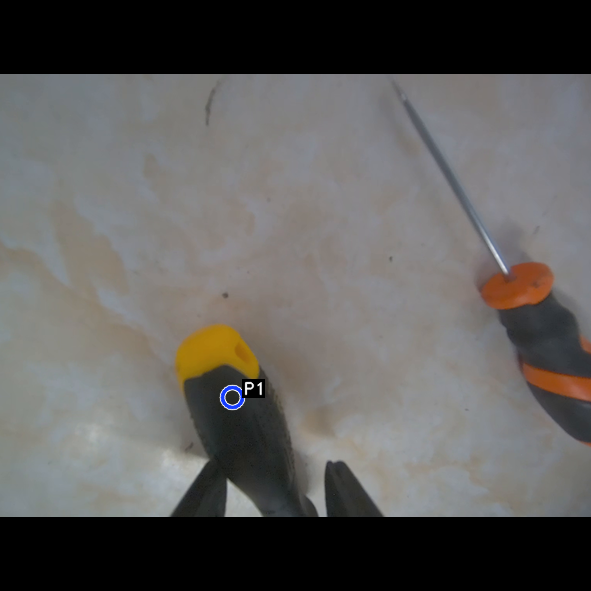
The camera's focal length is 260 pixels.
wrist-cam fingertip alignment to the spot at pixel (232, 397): 9 millimetres to the left, 38 millimetres up
